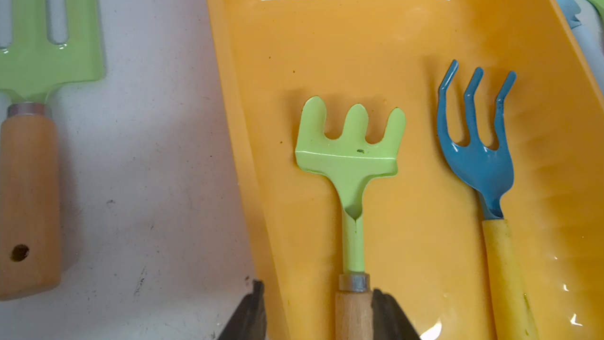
> If the wooden handle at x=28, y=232 is the target, is a rightward correction in the camera view the wrong move?
(A) no
(B) yes
(B)
> Suppose a half-photo thumbnail must include the wooden handle. Which half, left or right, should it show?
(A) left
(B) right
(A)
